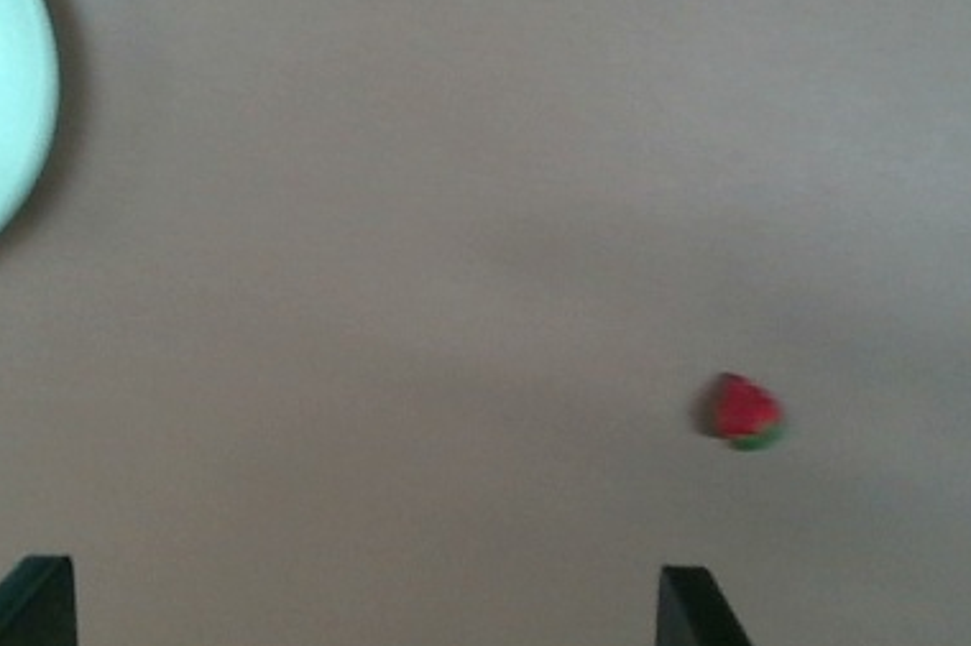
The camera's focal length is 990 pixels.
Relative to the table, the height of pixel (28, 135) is 1.8 centimetres.
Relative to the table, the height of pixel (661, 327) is 0.0 centimetres.
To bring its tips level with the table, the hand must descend 32.3 centimetres.
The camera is 47.3 centimetres above the table.
